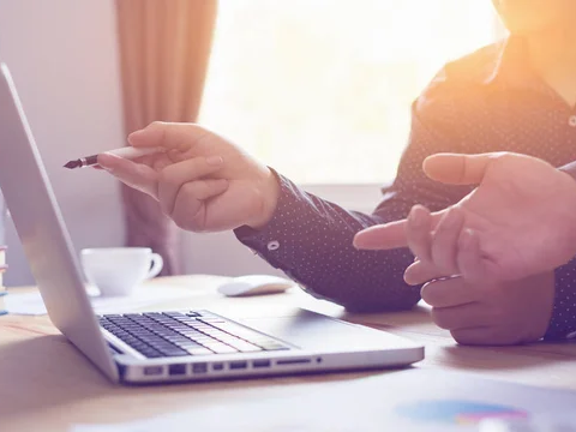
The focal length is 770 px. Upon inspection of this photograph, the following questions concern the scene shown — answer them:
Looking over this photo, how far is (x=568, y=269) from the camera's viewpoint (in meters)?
0.85

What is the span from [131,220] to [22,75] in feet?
1.88

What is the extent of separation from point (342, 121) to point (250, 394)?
7.08 ft

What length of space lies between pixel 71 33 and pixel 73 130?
12.4 inches

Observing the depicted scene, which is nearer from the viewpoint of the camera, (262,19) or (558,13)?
(558,13)

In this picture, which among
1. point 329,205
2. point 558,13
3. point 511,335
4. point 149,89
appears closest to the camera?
point 511,335

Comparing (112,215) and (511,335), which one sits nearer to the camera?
(511,335)

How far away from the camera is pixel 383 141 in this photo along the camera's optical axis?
105 inches

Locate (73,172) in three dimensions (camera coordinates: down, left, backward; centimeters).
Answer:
(-14, 70, -252)

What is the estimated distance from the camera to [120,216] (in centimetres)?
262

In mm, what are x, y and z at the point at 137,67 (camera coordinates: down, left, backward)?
(-495, 503, -2573)

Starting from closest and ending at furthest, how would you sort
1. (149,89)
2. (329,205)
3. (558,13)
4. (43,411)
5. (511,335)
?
1. (43,411)
2. (511,335)
3. (329,205)
4. (558,13)
5. (149,89)

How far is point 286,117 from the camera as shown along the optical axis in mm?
2697

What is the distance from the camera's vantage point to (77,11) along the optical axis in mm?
2511

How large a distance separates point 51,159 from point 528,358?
205 centimetres

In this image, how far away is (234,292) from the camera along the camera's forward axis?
127 centimetres

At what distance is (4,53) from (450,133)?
1.62 metres

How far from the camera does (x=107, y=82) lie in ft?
8.43

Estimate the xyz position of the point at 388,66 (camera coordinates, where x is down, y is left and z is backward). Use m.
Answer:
(-0.51, -0.34, -2.63)

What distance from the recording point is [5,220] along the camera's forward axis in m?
2.42

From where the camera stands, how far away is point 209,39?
2.57 metres

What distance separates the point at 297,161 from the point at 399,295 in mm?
1628

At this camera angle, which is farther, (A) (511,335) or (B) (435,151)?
(B) (435,151)
